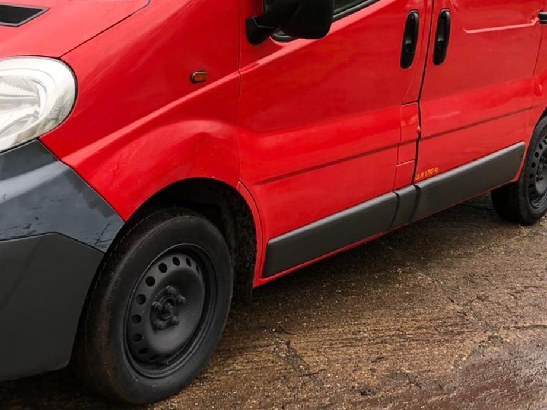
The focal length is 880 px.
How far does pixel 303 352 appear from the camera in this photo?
355 centimetres

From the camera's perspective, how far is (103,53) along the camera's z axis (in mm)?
2531

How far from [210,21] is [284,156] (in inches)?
24.3

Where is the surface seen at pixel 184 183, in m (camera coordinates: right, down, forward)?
(-0.29, -0.07, 2.86)

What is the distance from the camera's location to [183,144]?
275cm

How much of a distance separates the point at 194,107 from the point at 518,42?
2413 mm

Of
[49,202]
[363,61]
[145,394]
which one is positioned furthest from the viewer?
[363,61]

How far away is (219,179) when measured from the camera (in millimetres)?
2925

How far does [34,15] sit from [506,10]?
262 cm

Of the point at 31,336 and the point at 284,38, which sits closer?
the point at 31,336

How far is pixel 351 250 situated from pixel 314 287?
0.63 metres

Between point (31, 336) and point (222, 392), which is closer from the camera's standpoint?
point (31, 336)

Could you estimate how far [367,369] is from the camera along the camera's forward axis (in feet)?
11.4

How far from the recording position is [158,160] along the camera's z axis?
267 centimetres

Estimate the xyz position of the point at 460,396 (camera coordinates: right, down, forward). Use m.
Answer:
(0.70, 0.72, 3.35)

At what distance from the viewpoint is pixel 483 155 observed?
4.60 m

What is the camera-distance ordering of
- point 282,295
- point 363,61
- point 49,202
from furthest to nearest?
point 282,295 → point 363,61 → point 49,202

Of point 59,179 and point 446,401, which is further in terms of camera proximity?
point 446,401

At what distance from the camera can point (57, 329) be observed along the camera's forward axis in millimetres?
2518

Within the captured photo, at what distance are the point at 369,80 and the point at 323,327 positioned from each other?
1.07 metres

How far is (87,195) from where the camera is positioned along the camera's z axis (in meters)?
2.48

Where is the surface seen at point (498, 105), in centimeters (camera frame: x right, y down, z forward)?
(115, -51, 459)

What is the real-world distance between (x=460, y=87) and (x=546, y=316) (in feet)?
3.75
